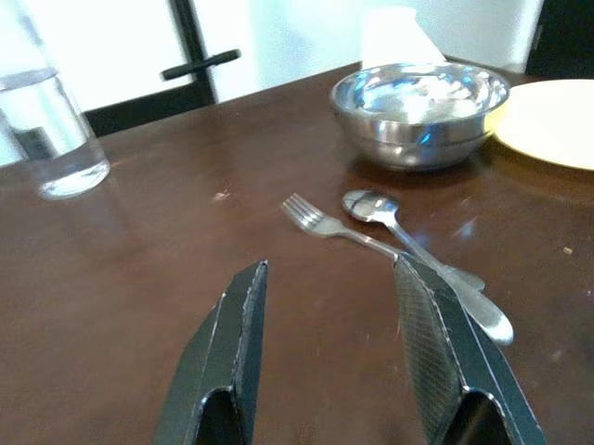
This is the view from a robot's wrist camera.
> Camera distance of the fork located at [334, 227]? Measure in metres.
0.325 m
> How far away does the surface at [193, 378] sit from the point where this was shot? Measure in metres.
0.067 m
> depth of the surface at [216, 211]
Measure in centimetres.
37.3 cm
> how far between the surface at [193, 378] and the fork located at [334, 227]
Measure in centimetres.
26.4 cm
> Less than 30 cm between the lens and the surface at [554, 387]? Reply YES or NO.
YES
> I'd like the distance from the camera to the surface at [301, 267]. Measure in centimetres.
29.8 cm
